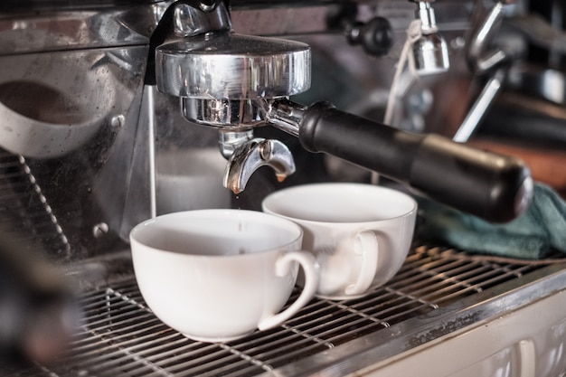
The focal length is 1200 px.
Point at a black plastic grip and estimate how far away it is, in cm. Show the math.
Pixel: (422, 162)
Opposite edges: (301, 120), (529, 198)
Size in the image = √((529 - 301)² + (198 - 120)²) = 241 px
Physical size ≈ 12.7 cm
Depth = focal length × physical size / size in the image = 1200 × 12.7 / 241 = 63.2 cm
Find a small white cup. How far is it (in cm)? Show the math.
Pixel: (221, 271)
Opposite edges: (134, 266), (318, 277)
Size in the image = √((318 - 134)² + (277 - 266)²) = 184 px
Physical size ≈ 10.8 cm
Depth = focal length × physical size / size in the image = 1200 × 10.8 / 184 = 70.4 cm
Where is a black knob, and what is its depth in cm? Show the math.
Pixel: (372, 35)
Opposite edges: (346, 31), (392, 40)
Size in the image = √((392 - 346)² + (40 - 31)²) = 47 px
Physical size ≈ 3.4 cm
Depth = focal length × physical size / size in the image = 1200 × 3.4 / 47 = 86.8 cm
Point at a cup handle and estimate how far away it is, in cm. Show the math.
Pixel: (306, 287)
Opposite edges: (274, 326), (309, 252)
Size in the image = √((309 - 274)² + (326 - 252)²) = 82 px
Physical size ≈ 4.8 cm
Depth = focal length × physical size / size in the image = 1200 × 4.8 / 82 = 70.2 cm
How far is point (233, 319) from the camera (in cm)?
70.0
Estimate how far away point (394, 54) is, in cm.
93.5
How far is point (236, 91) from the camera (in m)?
0.681
